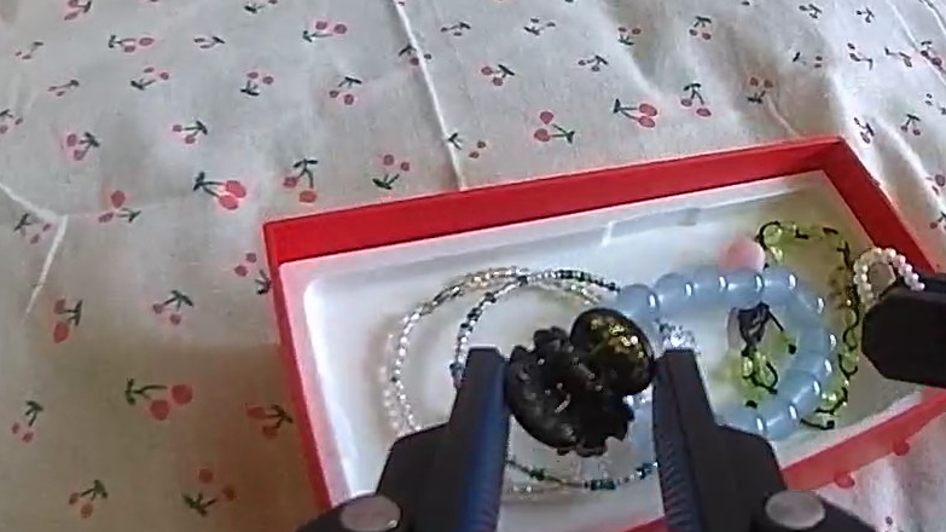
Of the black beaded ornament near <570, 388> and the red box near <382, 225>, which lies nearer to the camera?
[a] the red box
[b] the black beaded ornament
[b] the black beaded ornament
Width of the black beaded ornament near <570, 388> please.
1.9 centimeters
